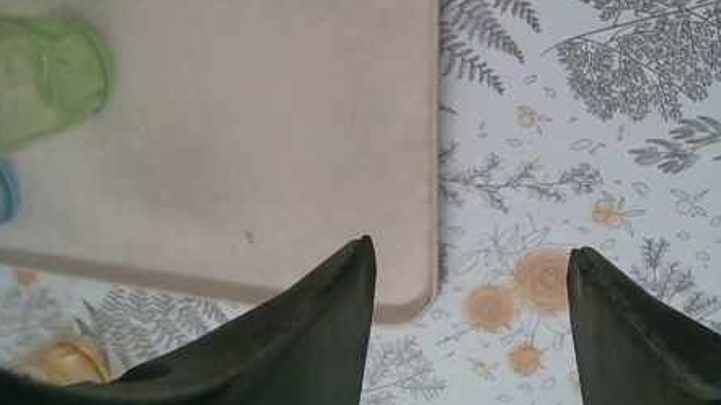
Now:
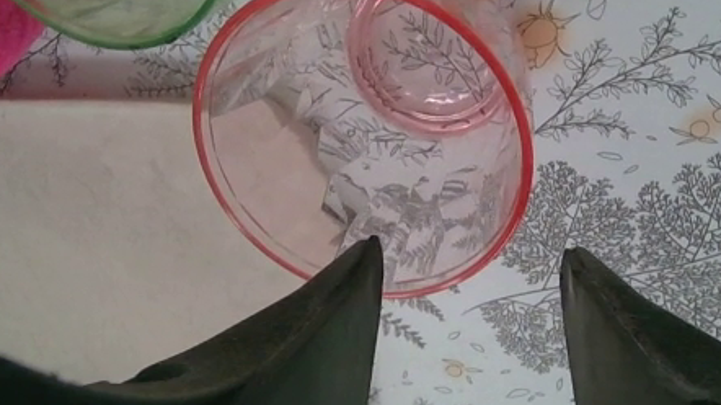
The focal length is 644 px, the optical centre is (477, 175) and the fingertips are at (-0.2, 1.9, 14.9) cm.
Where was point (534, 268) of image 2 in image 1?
[607, 4]
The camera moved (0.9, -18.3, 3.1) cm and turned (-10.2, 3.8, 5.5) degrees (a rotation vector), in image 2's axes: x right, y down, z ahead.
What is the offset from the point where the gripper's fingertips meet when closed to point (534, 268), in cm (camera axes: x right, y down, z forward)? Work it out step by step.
Match in image 1: (607, 4)
Lens distortion: small
Without the rotation = (607, 4) rotated by (10.2, -3.8, -5.5) degrees = (547, -134)
Disparity in y = -134 - 268 = -402 px
Pixels from centre = -134 - 175 = -309 px
Depth = (focal length * move down - pixels from centre * move ahead) / disparity = (644 * (-18.3) - (-309) * 3.1) / (-402) = (-11785.2 - (-957.9)) / (-402) = -10827.3 / (-402) = 26.9 cm
Right of the camera = (x - centre x) * depth / focal length = (534 - 477) * 26.9 / 644 = 2.4 cm
Down from the camera = (y - centre y) * depth / focal length = (268 - 175) * 26.9 / 644 = 3.9 cm
From the fingertips = (right, down, depth) - fingertips = (2.4, 3.9, 26.9) - (-0.2, 1.9, 14.9) = (2.6, 2.0, 12.0) cm
Between the fingers? no
